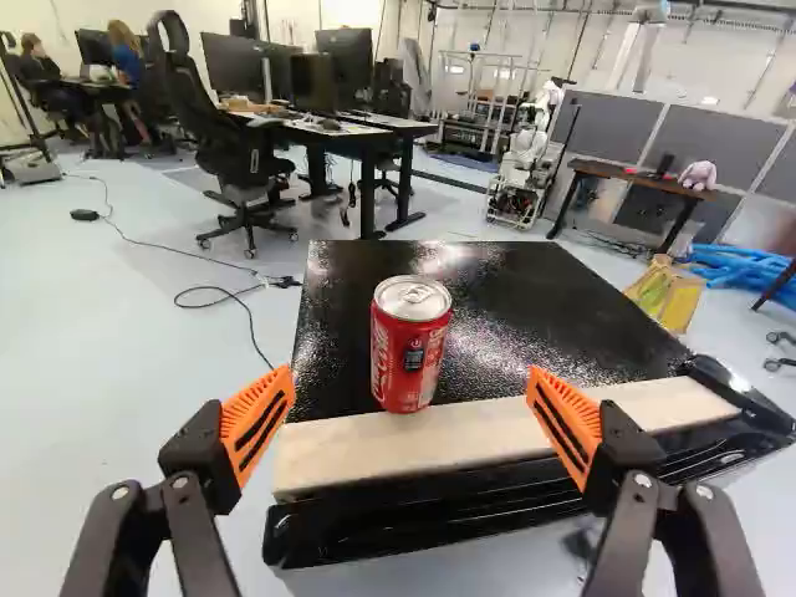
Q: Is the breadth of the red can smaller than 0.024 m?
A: No.
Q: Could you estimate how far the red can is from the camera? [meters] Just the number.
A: 0.204
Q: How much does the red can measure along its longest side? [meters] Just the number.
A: 0.114
